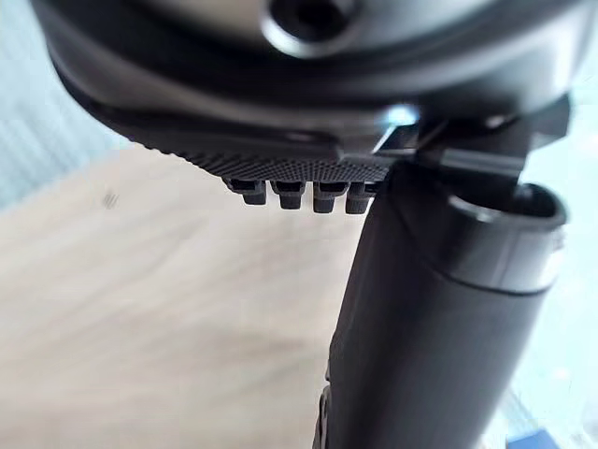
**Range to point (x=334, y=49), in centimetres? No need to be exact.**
About 4 centimetres

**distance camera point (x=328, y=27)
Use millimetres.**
About 38 millimetres

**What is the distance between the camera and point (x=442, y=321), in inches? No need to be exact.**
About 2 inches

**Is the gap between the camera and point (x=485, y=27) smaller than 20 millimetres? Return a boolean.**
False

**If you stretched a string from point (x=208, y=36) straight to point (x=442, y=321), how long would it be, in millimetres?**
About 55 millimetres

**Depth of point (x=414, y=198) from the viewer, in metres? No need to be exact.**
About 0.05 metres

